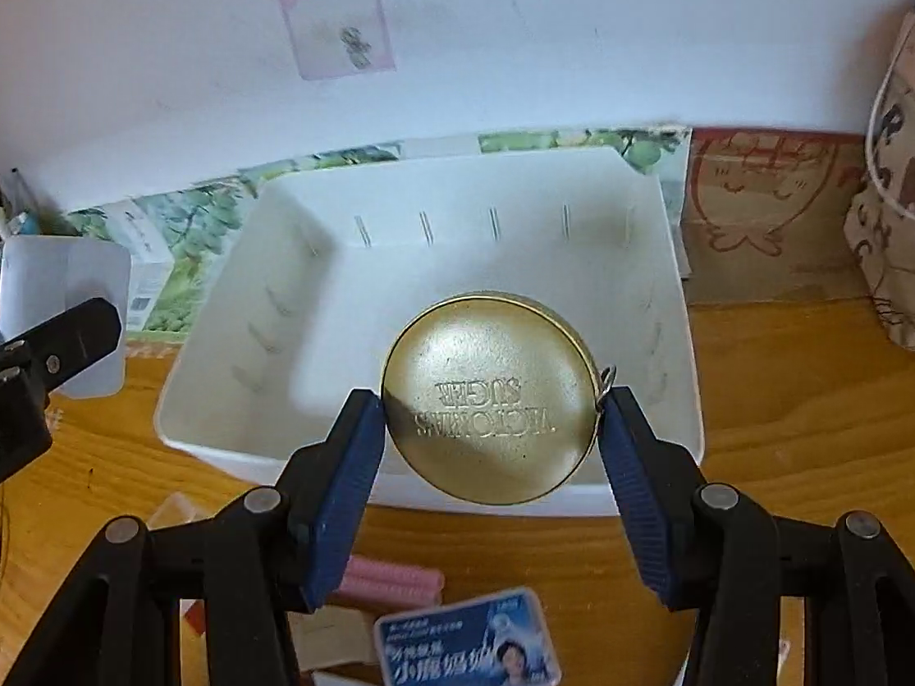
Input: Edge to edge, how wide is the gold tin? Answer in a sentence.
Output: To fit around the gold tin, the fingers should spread 5 centimeters.
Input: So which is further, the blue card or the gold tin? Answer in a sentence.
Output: For the blue card versus the gold tin, the deeper object is the blue card.
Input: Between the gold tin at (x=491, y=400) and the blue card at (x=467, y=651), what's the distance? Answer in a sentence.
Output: The gold tin and the blue card sit about 19 centimeters from each other.
